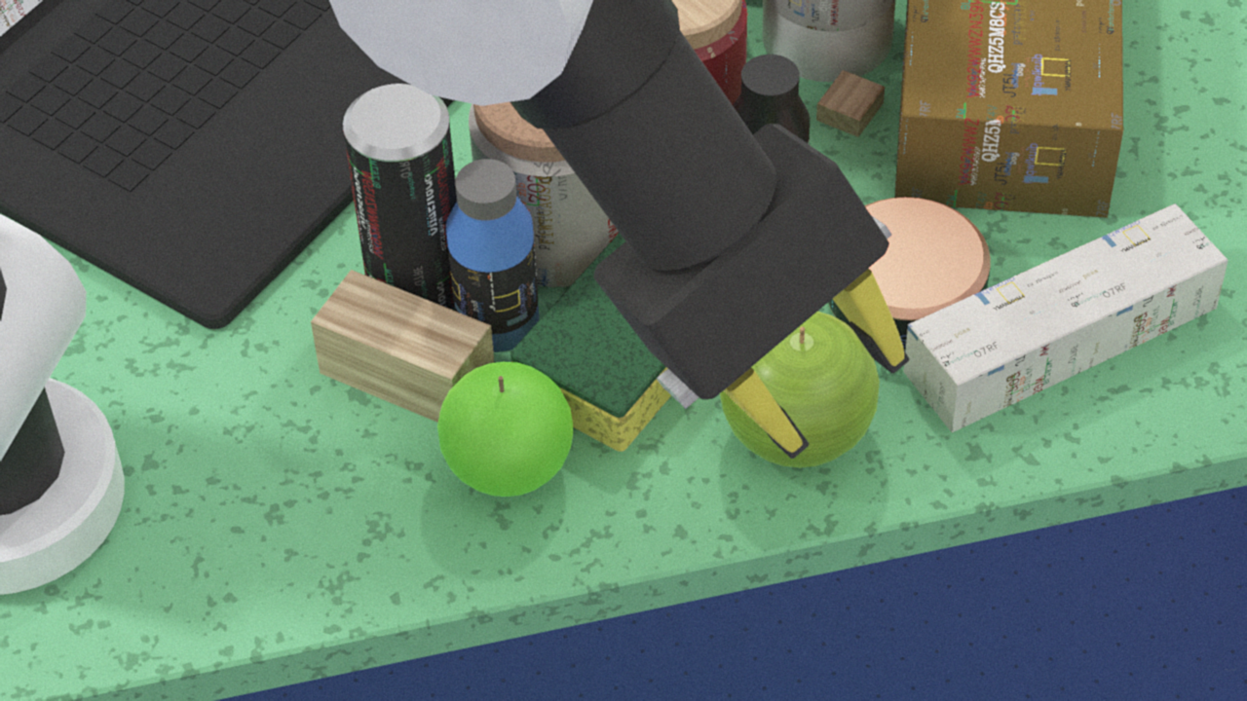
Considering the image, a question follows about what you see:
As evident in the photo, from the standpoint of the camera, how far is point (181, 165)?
145.4cm

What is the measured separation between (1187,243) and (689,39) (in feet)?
0.92

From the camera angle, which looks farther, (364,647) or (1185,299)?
(1185,299)

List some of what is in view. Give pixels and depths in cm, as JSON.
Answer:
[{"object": "box", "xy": [1063, 316], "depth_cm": 133.5}, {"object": "can", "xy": [402, 188], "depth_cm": 130.7}]

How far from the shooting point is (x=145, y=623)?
127.8 centimetres

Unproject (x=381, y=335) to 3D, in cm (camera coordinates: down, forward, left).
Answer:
(-0.8, 133.3, 12.3)

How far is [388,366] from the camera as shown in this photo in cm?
133.5

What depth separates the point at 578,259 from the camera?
1.39 meters

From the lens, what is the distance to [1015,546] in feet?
7.82

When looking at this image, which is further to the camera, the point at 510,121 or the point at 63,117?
the point at 63,117

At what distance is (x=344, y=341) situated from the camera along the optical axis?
4.390 ft

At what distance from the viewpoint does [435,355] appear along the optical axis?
1324mm

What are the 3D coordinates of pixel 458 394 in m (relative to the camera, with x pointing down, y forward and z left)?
(0.022, 1.292, 0.081)

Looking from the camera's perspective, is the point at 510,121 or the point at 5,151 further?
the point at 5,151

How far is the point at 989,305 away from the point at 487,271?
0.26m

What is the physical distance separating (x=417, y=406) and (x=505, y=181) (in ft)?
0.42

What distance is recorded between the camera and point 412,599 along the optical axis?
1283 millimetres

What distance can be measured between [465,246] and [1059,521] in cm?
33.3
